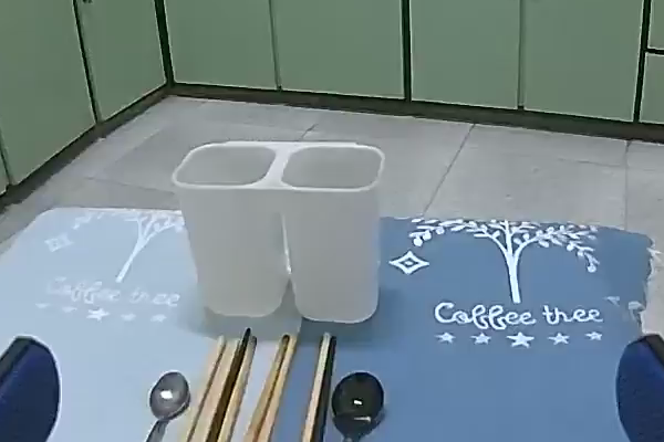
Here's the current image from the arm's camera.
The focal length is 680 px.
Sliding the metal spoon at (167,399) straight sideways in the image until it meets the black spoon at (358,403), which direction would it travel: left or right?

Right

If this photo were flipped left-to-right, would the metal spoon at (167,399) be to the right or left of the black spoon at (358,403)?

Right

